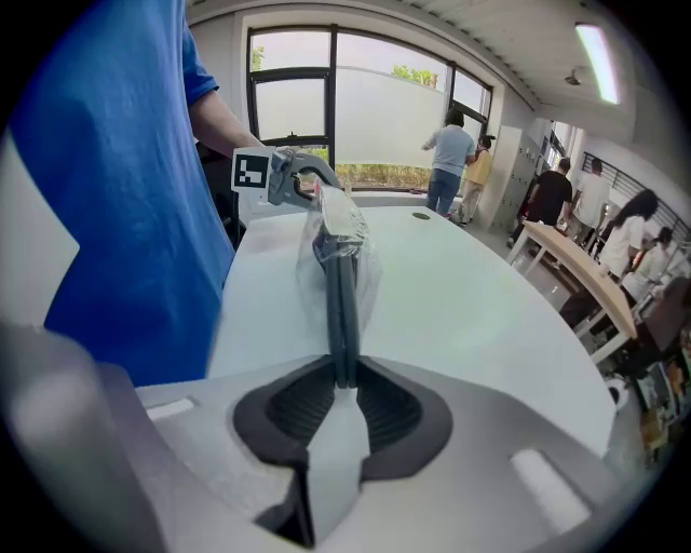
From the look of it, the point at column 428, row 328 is 20cm from the camera.
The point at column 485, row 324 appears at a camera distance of 20cm.
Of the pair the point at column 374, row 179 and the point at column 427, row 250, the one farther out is the point at column 374, row 179.
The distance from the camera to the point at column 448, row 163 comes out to 152cm.
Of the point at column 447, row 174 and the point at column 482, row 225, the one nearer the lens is the point at column 447, row 174.
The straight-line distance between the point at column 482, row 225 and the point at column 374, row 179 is 215cm.
